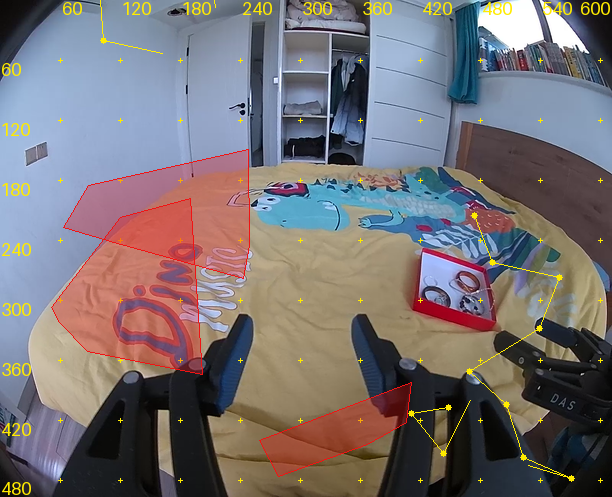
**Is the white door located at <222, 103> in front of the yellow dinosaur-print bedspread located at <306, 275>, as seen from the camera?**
No

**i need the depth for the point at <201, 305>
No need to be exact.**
By my estimate, the point at <201, 305> is 429 mm from the camera.

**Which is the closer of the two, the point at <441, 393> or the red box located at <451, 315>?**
In the comparison between the point at <441, 393> and the red box located at <451, 315>, the closer to the camera is the point at <441, 393>.

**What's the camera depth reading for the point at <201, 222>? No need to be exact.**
The depth at the point at <201, 222> is 743 mm.

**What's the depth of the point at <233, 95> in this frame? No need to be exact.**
The z-distance from the camera to the point at <233, 95> is 1645 mm.

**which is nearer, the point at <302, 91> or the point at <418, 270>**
Weighing the point at <302, 91> against the point at <418, 270> for camera distance, the nearer is the point at <418, 270>.

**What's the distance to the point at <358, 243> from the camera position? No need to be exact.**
The camera sees the point at <358, 243> at a depth of 658 mm.

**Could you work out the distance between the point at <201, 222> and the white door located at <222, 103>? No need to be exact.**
The distance of the point at <201, 222> from the white door located at <222, 103> is about 1667 mm.

